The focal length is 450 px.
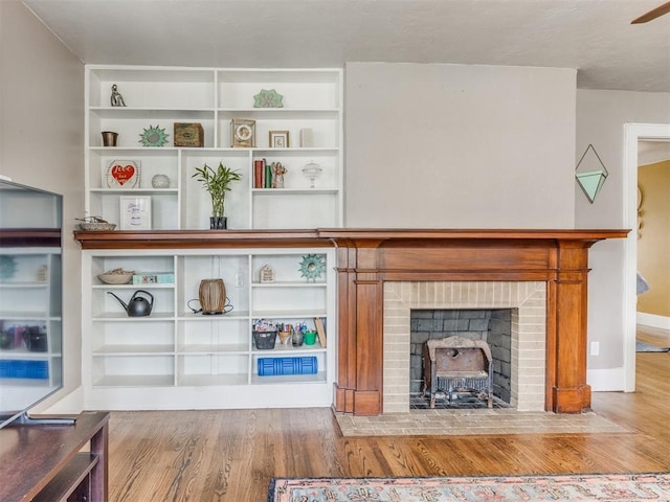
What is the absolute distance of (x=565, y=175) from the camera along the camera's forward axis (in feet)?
10.7

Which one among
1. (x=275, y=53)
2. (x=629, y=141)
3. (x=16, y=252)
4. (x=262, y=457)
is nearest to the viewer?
(x=16, y=252)

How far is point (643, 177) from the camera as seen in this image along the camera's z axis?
6809mm

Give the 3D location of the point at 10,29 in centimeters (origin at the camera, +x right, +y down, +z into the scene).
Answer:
(-164, -112, 229)

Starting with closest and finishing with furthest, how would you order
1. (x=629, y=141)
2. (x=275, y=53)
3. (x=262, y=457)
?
(x=262, y=457), (x=275, y=53), (x=629, y=141)

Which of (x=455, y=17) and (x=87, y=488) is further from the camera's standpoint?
(x=455, y=17)

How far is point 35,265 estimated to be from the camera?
161cm

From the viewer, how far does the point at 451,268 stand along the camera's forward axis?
308cm

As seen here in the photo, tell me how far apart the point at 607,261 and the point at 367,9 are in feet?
9.04

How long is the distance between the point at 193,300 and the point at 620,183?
3.51m

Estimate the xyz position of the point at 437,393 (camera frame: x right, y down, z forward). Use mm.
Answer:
(761, 1066, 3379)

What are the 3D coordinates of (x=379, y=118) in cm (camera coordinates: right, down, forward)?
(31, -92, 315)

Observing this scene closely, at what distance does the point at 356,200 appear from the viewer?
123 inches

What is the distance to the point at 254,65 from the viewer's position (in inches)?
125

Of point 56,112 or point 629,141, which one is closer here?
point 56,112

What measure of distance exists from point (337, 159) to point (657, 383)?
3.31 meters

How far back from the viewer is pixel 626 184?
3645mm

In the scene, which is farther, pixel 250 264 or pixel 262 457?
pixel 250 264

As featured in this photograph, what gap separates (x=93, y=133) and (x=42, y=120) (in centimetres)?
68

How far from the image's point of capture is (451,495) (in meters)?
2.05

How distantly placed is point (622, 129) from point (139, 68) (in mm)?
3725

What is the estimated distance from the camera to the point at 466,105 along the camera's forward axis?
3.21 meters

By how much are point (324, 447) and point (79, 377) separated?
177 centimetres
